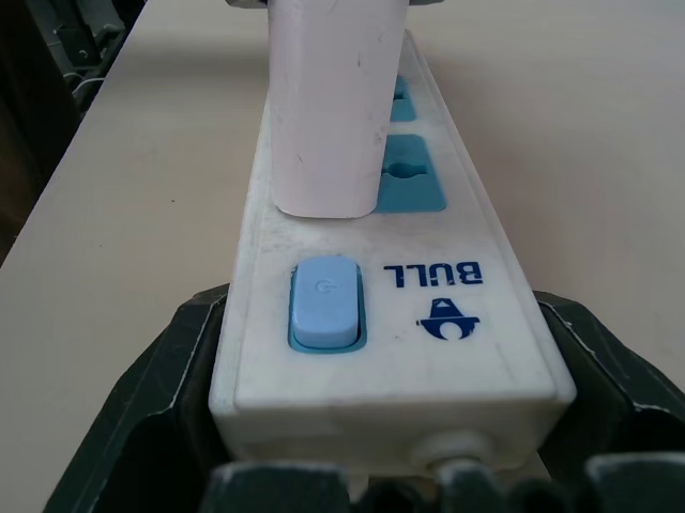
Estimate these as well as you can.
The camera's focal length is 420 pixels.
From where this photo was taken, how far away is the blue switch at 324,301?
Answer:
2.7 inches or so.
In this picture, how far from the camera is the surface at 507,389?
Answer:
Its depth is about 2.4 inches.
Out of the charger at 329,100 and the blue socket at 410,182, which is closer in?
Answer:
The nearer one is the charger.
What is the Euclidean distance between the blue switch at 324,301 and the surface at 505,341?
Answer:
It's about 1.2 inches.
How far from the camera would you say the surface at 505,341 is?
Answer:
2.6 inches from the camera.
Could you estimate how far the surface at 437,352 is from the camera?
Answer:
Maybe 2.6 inches.
